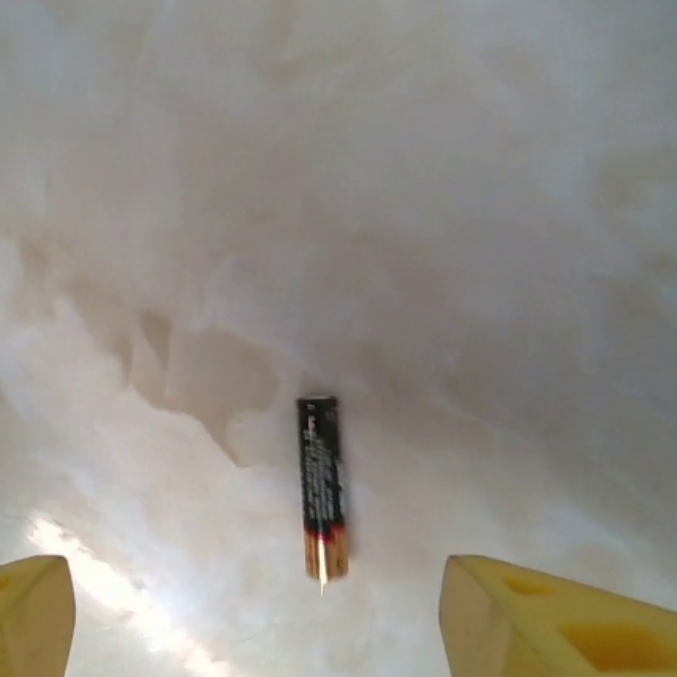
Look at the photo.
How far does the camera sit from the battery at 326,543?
153 mm.
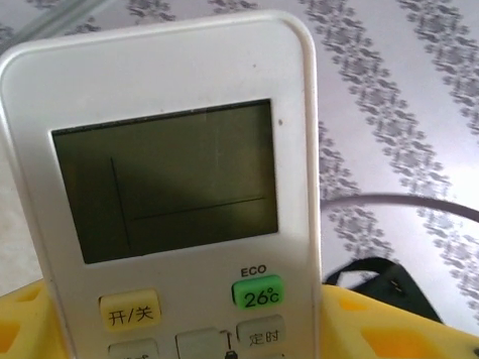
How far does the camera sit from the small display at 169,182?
73 mm.
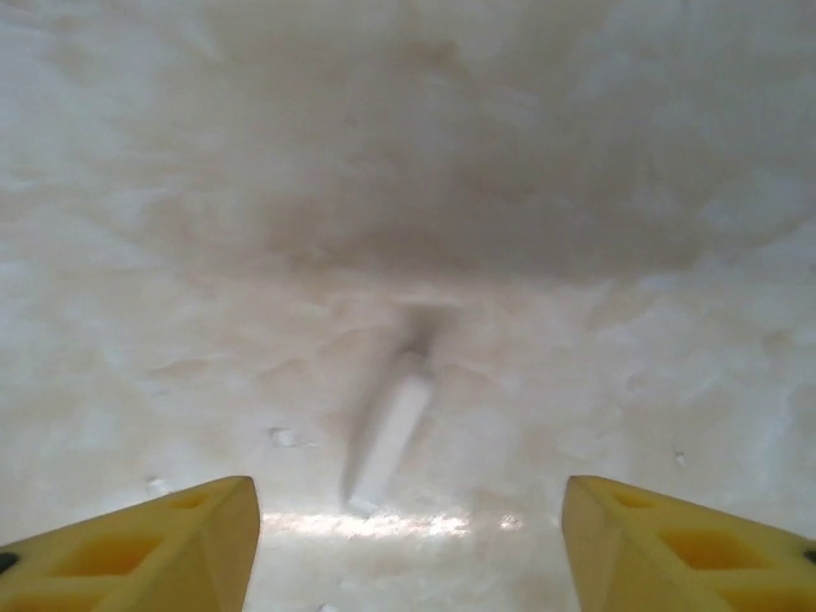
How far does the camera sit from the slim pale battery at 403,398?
191 mm.
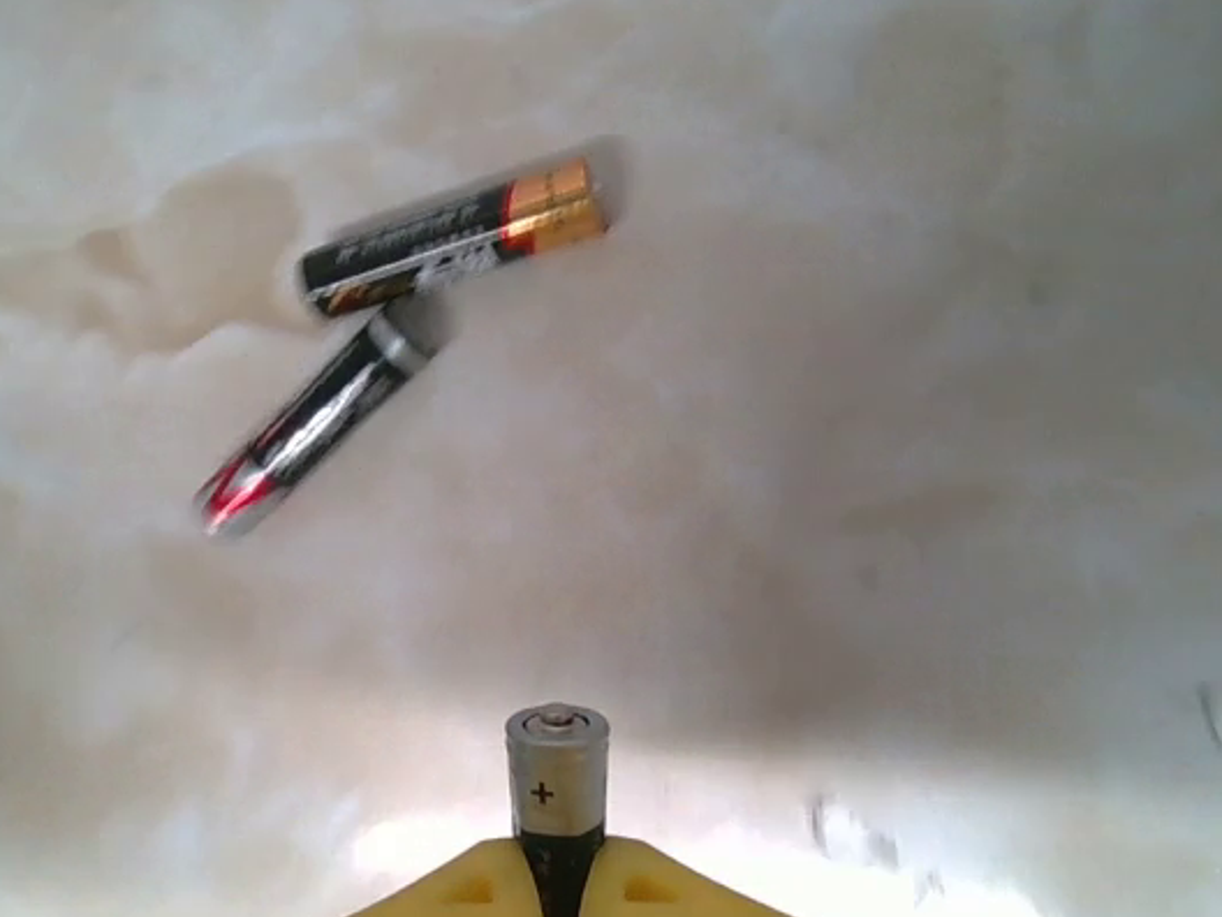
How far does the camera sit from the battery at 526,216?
118 mm.
